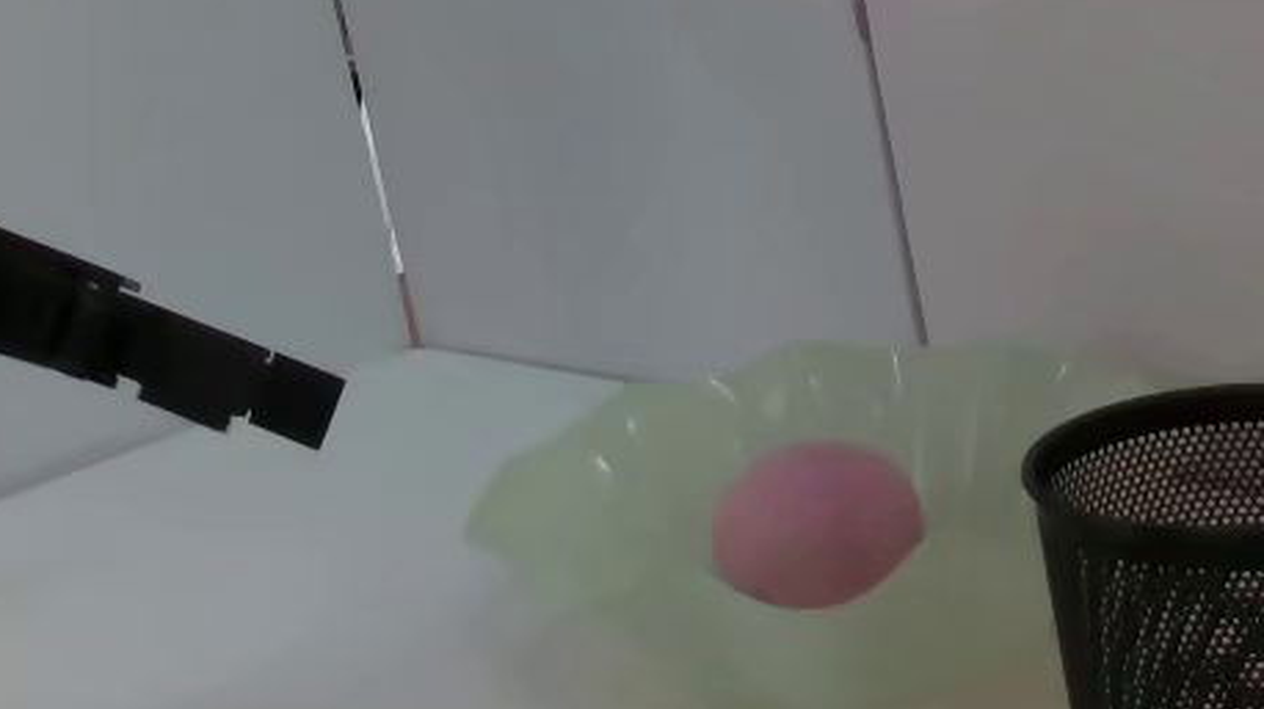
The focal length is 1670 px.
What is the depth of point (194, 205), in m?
0.941
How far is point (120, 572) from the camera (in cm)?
73.0
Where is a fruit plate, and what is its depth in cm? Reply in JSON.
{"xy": [630, 536], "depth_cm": 57.2}
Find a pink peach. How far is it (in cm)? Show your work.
Location: (821, 522)
Opposite edges: (716, 525), (923, 525)
Size in the image = 923 - 716 = 207 px
Real size ≈ 6.4 cm
Distance = focal length · real size / size in the image = 1670 · 6.4 / 207 = 51.6 cm
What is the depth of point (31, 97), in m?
0.894
